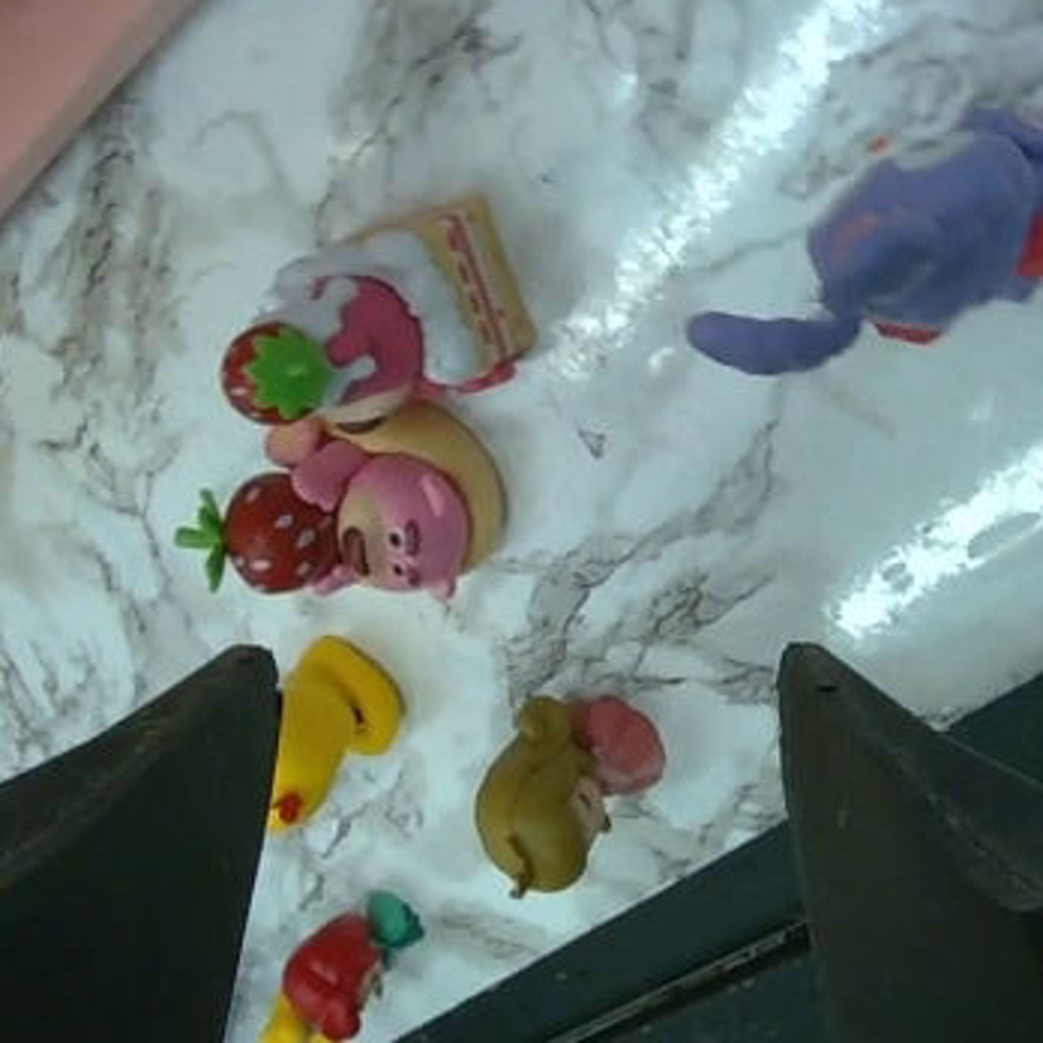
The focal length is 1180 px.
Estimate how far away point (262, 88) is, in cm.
28.8
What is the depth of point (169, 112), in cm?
30.6
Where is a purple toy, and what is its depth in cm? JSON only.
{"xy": [957, 223], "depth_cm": 17.1}
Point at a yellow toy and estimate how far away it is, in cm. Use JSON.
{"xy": [343, 708], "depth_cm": 35.4}
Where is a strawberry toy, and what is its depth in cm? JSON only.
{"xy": [277, 537], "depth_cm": 28.7}
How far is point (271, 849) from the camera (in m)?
0.456
